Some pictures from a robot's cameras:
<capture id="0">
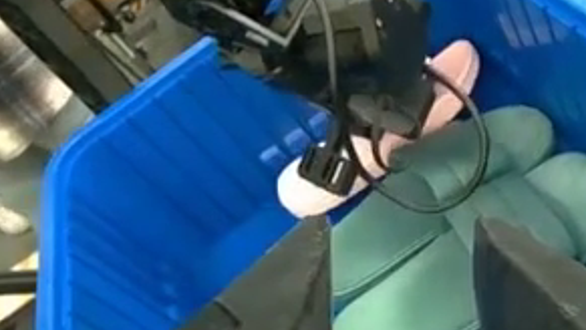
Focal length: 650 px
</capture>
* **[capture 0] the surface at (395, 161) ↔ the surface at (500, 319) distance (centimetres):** 50.2
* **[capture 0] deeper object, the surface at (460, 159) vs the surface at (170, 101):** surface at (170, 101)
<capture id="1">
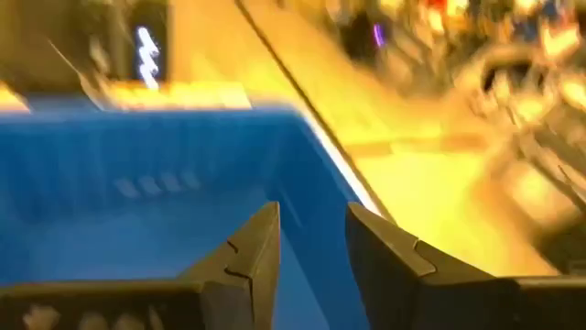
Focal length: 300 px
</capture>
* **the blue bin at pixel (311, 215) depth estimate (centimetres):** 46.3
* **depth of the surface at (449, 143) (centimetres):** 281.7
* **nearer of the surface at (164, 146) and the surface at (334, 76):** surface at (164, 146)
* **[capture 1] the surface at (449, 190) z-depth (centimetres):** 229.8
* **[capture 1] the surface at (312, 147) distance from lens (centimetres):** 44.6
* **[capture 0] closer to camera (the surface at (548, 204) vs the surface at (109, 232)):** surface at (548, 204)
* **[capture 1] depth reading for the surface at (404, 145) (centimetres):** 254.5
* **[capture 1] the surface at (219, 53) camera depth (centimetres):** 264.5
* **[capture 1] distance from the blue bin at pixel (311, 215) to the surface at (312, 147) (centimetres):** 10.6
